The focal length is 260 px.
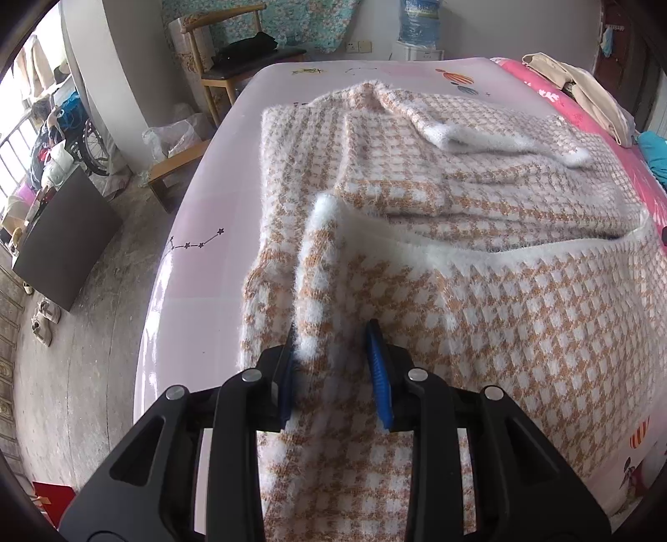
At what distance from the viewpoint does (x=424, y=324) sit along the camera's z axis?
4.58 inches

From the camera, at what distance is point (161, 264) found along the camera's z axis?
0.575 ft

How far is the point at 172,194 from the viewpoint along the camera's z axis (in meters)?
0.921

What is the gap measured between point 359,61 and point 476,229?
19.59 inches

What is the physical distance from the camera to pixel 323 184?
16.3 cm

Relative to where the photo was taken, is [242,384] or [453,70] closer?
[242,384]

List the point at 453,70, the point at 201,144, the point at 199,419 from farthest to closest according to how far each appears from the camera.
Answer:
1. the point at 201,144
2. the point at 453,70
3. the point at 199,419

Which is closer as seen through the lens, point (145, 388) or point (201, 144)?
point (145, 388)

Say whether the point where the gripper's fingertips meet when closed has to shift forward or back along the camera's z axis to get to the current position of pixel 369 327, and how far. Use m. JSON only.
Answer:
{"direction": "back", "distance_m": 0.021}

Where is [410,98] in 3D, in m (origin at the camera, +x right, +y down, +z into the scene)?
(0.076, -0.164, 0.204)

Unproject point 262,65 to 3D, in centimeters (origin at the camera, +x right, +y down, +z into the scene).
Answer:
(-28.5, -79.7, 75.7)

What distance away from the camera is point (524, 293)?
0.115 m

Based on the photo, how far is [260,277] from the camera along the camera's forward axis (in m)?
0.131

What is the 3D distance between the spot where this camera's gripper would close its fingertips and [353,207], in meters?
0.070

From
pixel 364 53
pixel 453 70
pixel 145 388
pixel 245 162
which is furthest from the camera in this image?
pixel 364 53

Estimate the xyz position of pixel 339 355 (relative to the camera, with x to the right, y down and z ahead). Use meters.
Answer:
(0.003, 0.037, 0.102)

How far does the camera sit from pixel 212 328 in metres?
0.140

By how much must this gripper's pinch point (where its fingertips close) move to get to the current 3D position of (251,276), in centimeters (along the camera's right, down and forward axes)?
(-4.4, -2.9, 0.1)

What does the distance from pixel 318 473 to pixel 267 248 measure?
0.381 ft

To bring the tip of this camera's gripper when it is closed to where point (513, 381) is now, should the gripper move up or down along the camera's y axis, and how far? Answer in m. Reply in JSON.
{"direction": "down", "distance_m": 0.024}

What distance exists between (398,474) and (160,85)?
169.1 cm

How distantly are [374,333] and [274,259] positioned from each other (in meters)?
0.065

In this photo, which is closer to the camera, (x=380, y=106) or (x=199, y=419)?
(x=199, y=419)

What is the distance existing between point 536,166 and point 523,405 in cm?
17.6

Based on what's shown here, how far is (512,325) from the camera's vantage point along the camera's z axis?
110 mm

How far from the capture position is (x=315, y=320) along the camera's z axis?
0.100m

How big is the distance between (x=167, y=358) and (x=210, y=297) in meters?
0.052
